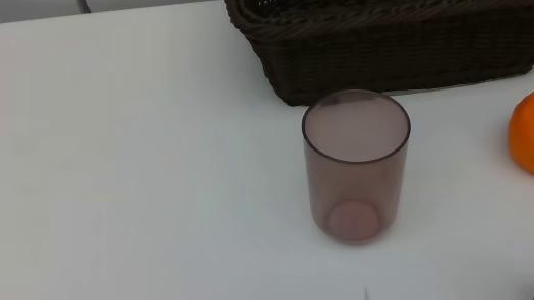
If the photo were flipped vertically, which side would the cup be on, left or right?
Right
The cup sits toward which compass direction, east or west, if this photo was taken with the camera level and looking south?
West
